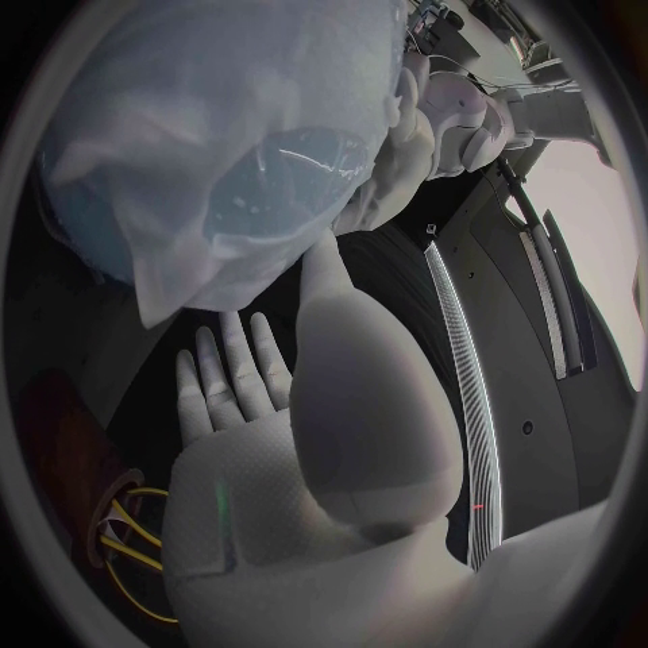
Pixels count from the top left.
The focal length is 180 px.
* **the point at (471, 388) z-depth:** 40.2 inches
* **the point at (343, 246) depth value:** 45.0 inches
